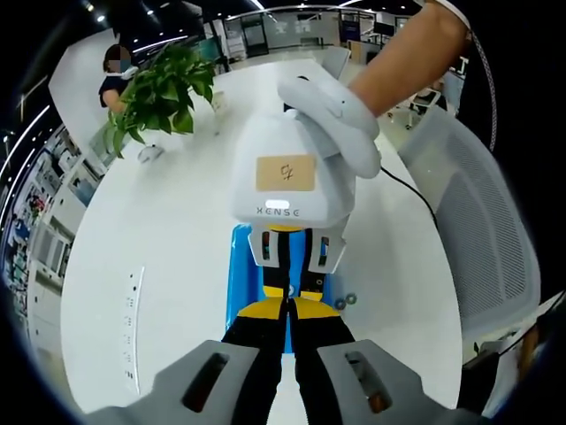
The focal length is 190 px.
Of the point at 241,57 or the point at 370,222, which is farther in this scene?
the point at 241,57

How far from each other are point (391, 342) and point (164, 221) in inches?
18.55

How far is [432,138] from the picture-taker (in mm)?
291

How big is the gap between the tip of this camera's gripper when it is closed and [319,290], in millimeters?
54

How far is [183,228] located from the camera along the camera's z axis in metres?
0.331

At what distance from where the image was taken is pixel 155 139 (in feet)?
2.035

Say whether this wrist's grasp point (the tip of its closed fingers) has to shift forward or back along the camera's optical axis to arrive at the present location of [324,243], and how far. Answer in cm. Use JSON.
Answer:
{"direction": "forward", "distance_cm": 3.9}

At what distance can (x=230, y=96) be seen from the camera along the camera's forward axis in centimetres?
74.1

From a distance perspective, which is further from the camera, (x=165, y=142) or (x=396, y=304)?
(x=165, y=142)

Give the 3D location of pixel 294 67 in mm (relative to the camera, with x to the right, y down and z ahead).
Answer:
(45, -982, 981)

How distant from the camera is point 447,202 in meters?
0.282

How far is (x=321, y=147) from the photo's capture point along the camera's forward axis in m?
0.076

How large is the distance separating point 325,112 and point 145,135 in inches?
39.33

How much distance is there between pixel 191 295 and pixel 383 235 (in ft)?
1.075

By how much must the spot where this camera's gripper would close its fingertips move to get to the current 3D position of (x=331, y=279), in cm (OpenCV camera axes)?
(5.9, 3.5, 13.4)

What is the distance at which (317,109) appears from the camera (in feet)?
0.220

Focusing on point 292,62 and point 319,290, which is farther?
point 292,62

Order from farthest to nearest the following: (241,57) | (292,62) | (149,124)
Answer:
1. (241,57)
2. (292,62)
3. (149,124)

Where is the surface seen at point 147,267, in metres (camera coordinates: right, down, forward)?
(-0.282, 0.109, 0.288)

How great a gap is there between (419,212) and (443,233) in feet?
0.299

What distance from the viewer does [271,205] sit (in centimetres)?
8.0

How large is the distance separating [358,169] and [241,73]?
4.764 feet

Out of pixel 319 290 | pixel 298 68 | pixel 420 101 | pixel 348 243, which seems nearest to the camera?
pixel 319 290

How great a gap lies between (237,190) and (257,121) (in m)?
0.036

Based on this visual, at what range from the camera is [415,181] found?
1.176 ft

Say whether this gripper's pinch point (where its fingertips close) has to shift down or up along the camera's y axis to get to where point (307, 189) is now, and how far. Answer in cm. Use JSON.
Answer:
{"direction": "up", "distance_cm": 6.8}

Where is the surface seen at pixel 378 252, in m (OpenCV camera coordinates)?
(0.141, 0.060, 0.260)
